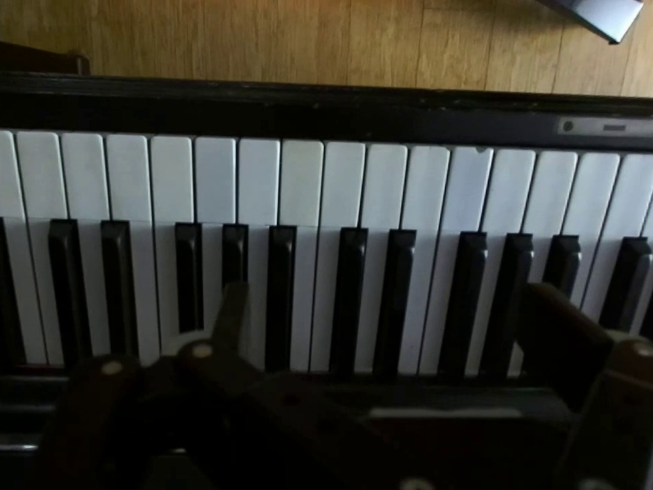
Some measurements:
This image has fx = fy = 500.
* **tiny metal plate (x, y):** [615, 127]
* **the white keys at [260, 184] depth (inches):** 10.7
